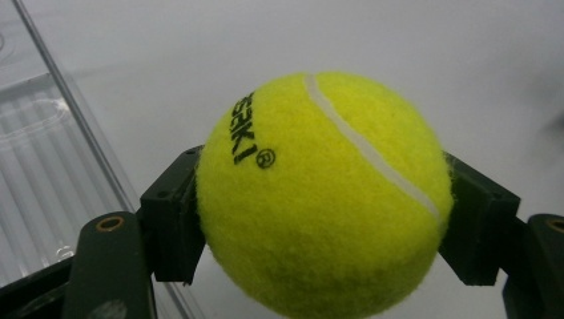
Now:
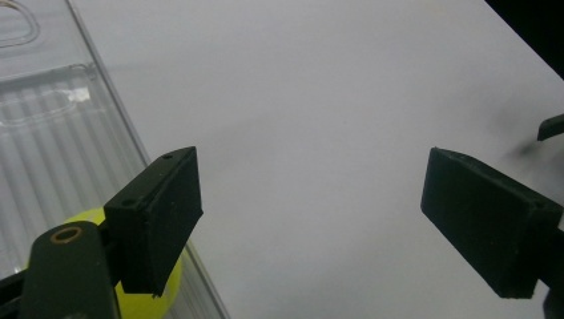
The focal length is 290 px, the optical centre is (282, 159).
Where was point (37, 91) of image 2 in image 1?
[16, 104]
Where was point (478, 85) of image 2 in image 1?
[507, 51]
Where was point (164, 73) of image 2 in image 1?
[147, 72]
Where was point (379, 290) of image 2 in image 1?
hidden
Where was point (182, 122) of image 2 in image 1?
[170, 124]
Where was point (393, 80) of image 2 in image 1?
[404, 54]
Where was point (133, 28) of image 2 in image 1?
[113, 26]
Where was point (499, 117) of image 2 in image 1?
[534, 86]
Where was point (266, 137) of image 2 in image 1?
hidden
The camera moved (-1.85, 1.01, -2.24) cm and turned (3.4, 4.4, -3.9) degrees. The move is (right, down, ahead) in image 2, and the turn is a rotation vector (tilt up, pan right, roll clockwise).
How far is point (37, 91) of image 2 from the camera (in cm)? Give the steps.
In image 1: (16, 104)
Lens distortion: small
With the camera's turn undone = (16, 104) rotated by (-3.4, -4.4, 3.9) degrees = (-20, 98)
Parallax in x = -20 - 37 = -57 px
Pixels from centre = -20 - 282 = -302 px
Depth = (focal length * move right - pixels from centre * move ahead) / parallax = (290 * (-1.85) - (-302) * (-2.24)) / (-57) = (-536.5 - 676.48) / (-57) = -1212.98 / (-57) = 21.3 cm
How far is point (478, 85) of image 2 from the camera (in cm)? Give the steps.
In image 1: (507, 51)
Lens distortion: small
With the camera's turn undone = (507, 51) rotated by (-3.4, -4.4, 3.9) degrees = (475, 89)
Parallax in y = 89 - 85 = 4 px, too small to triangulate
Estimated depth ~ 36.9 cm
